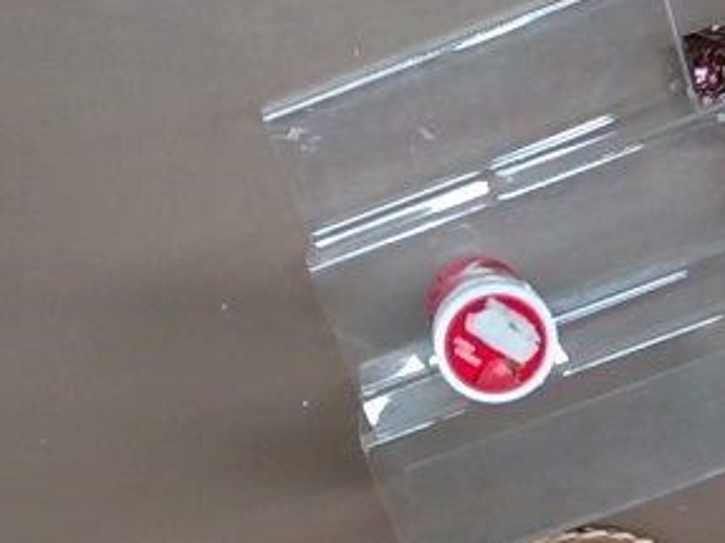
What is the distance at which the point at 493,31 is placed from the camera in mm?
556

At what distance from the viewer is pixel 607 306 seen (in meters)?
0.58

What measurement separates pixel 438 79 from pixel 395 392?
0.587ft

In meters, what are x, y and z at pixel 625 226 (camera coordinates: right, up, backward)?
(0.153, 0.026, -0.578)

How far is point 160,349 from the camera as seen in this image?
60.2 cm

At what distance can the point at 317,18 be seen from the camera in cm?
56.2

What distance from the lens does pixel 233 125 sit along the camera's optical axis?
0.58m

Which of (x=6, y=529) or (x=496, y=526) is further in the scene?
(x=6, y=529)

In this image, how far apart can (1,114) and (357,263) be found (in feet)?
0.70

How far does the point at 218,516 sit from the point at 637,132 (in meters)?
0.34

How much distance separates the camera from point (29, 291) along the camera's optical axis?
59.9 centimetres

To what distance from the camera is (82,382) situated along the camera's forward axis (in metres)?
0.61

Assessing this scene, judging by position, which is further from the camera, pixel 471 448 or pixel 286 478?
pixel 286 478

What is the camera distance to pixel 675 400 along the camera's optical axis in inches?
18.47

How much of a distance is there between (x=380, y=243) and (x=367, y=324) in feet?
0.16

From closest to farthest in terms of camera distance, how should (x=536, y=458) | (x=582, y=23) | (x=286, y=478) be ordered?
1. (x=536, y=458)
2. (x=582, y=23)
3. (x=286, y=478)

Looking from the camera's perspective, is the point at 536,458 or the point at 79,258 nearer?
the point at 536,458

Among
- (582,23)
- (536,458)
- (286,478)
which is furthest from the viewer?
(286,478)

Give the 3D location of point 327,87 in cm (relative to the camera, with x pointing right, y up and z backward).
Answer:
(-1.9, 10.2, -56.7)

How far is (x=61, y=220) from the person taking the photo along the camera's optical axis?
59.1 cm

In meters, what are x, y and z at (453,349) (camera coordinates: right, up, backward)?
(0.038, -0.033, -0.417)

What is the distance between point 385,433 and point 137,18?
264 mm

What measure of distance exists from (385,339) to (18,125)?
239 millimetres
